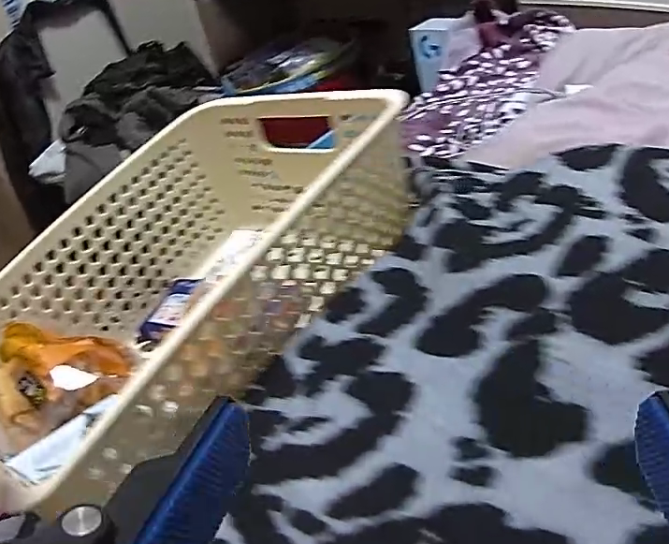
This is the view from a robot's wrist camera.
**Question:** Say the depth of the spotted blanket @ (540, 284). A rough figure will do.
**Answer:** about 236 mm

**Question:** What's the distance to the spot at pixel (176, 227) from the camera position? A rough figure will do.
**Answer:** about 419 mm

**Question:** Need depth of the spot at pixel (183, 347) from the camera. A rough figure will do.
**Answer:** about 212 mm

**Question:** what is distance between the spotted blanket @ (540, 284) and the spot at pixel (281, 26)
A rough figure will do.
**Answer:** about 2496 mm

